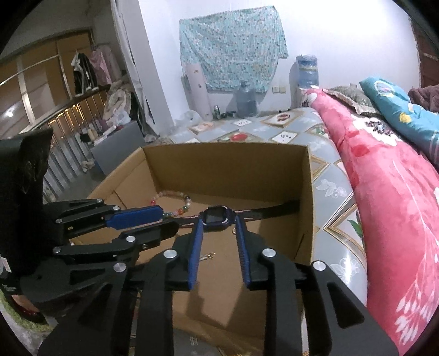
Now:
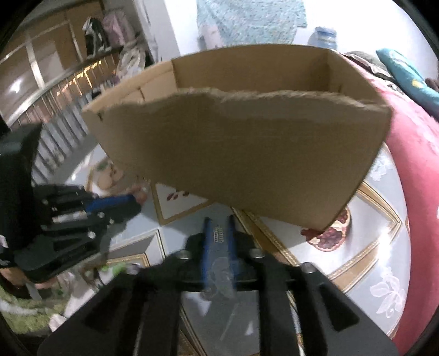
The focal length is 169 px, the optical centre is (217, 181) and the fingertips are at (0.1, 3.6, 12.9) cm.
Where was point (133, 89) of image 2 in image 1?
[107, 193]
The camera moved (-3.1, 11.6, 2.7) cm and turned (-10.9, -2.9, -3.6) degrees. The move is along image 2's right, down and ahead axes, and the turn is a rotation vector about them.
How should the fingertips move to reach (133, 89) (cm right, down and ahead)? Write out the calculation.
Same point in image 1: (107, 193)
Lens distortion: too large to triangulate
Estimated depth: about 22.5 cm
Right of the camera: about -14.0 cm
Down from the camera: about -15.2 cm
From the fingertips = (right, down, depth) - fingertips = (-14.0, -15.2, 22.5) - (0.1, 3.6, 12.9) = (-14.1, -18.8, 9.6) cm
Between the fingers? no
